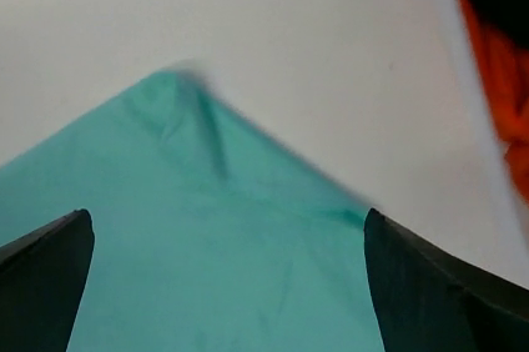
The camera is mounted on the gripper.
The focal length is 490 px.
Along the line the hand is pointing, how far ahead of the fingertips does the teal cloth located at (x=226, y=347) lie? That'd be 7.7 centimeters.
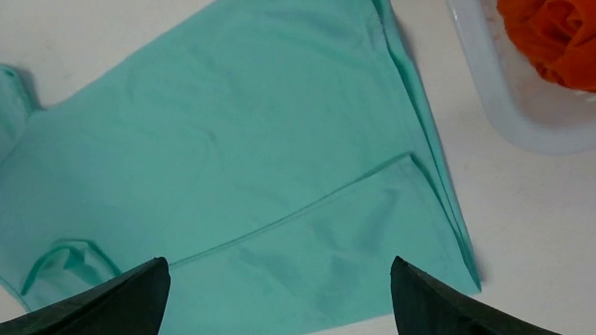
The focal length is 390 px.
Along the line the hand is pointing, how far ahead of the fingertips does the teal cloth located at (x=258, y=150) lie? That'd be 20.0 centimeters.
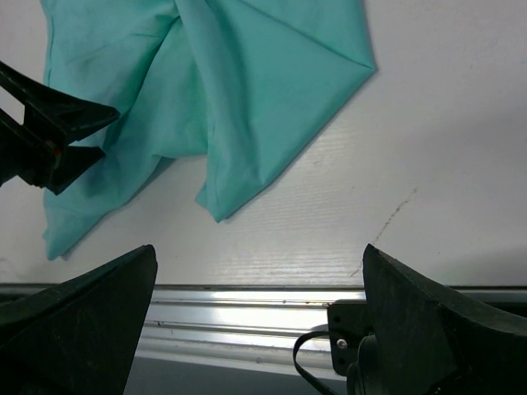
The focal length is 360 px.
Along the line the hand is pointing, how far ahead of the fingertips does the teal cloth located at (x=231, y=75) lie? That'd be 26.8 centimeters.
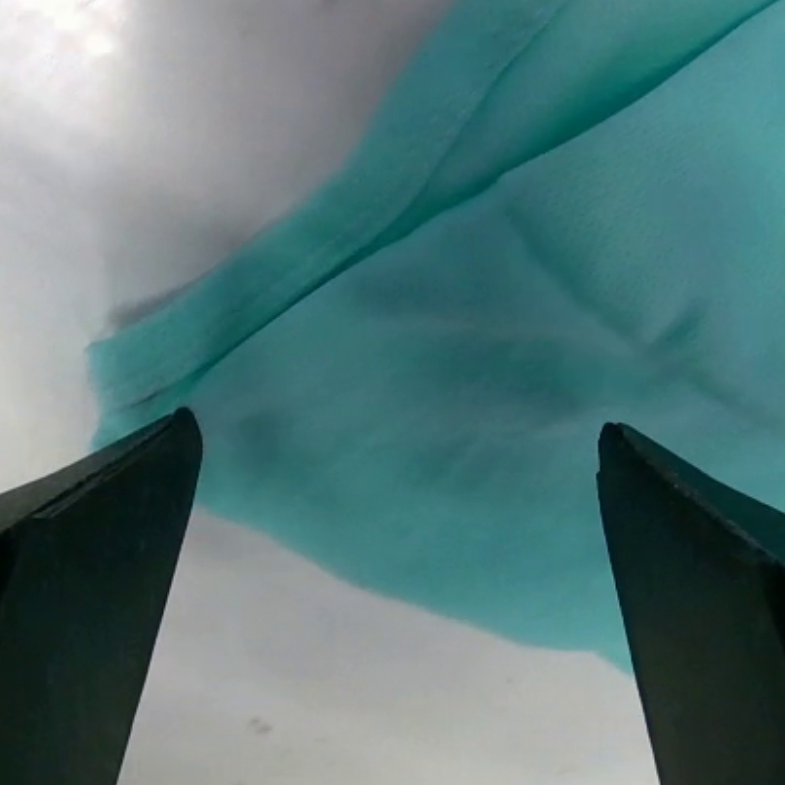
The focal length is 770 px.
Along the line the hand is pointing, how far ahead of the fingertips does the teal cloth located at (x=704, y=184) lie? That'd be 3.2 centimeters.
